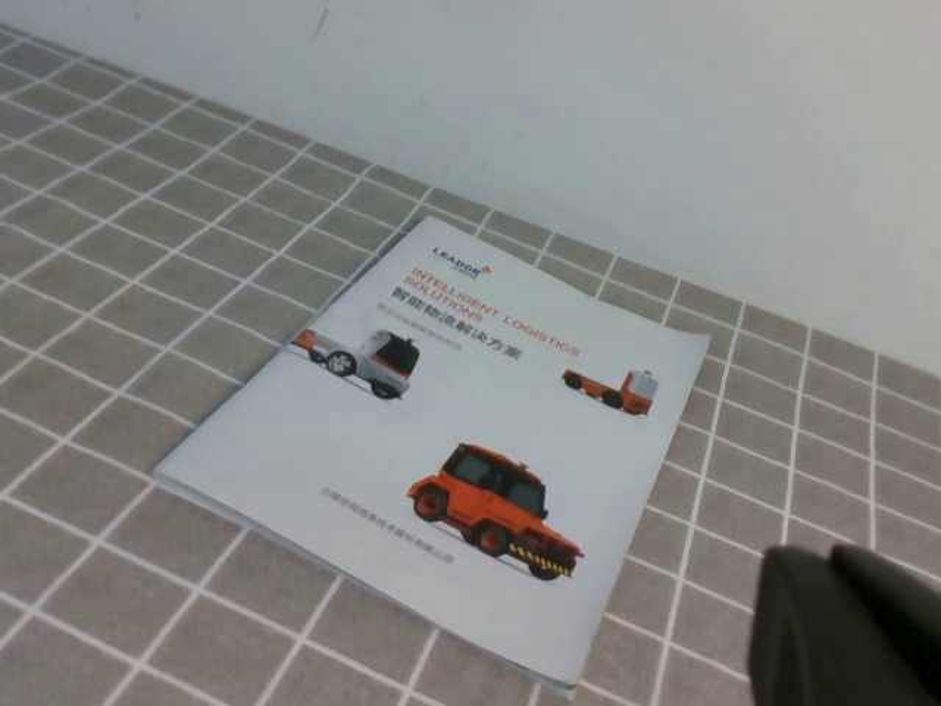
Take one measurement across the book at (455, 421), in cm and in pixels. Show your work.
Actual size: about 21.7 cm
Opposite edges: (296, 338), (640, 517)
Apparent size = sqrt((640 - 296)^2 + (517 - 338)^2) = 388 px
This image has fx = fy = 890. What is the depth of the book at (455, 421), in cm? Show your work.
Distance from the camera = focal length * actual size / apparent size = 890 * 21.7 / 388 = 49.8 cm
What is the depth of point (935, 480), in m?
0.558
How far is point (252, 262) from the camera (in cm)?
56.2
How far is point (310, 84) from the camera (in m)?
0.671
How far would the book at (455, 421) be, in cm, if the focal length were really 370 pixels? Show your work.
Distance from the camera = focal length * actual size / apparent size = 370 * 21.7 / 388 = 20.7 cm
